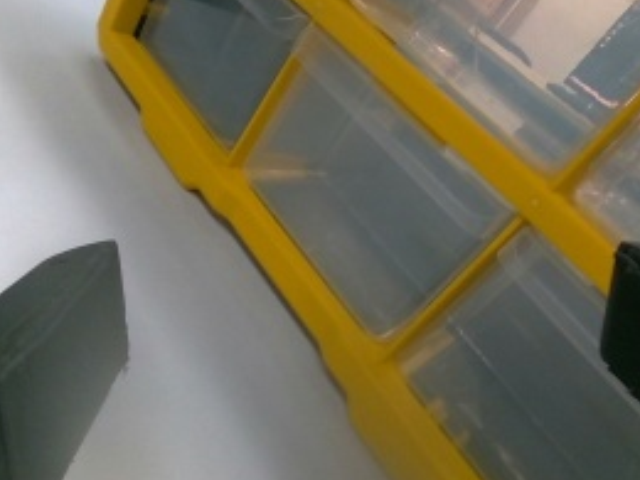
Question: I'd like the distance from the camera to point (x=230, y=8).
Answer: 26.6 cm

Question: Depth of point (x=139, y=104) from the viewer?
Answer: 30.8 cm

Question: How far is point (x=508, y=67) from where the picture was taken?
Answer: 18.6 cm

